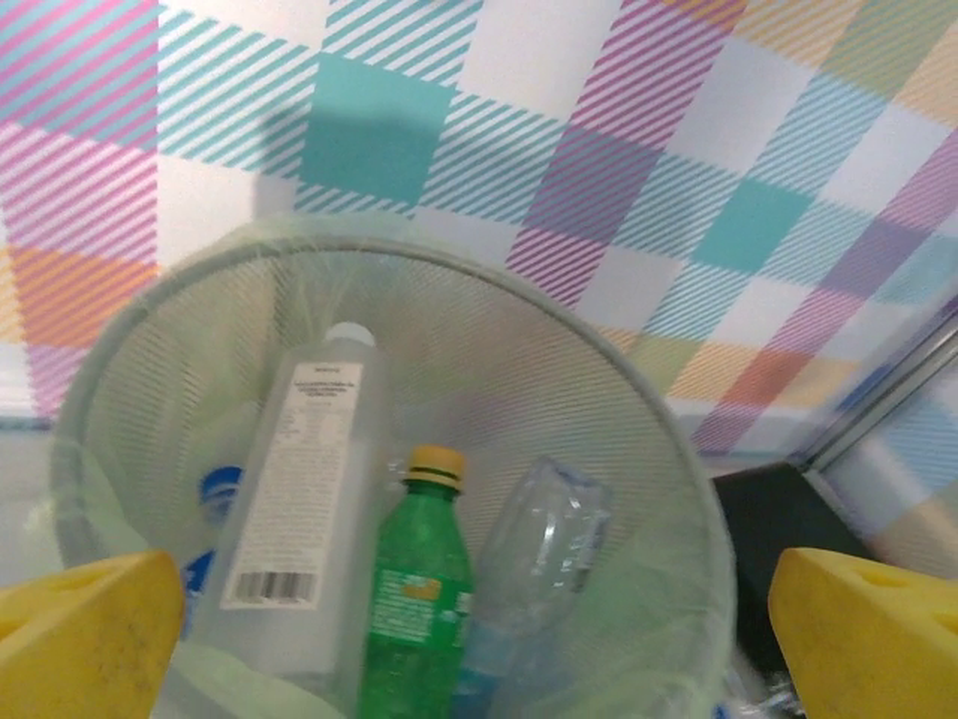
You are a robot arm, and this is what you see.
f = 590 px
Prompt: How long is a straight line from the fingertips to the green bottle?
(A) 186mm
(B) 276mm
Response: (A)

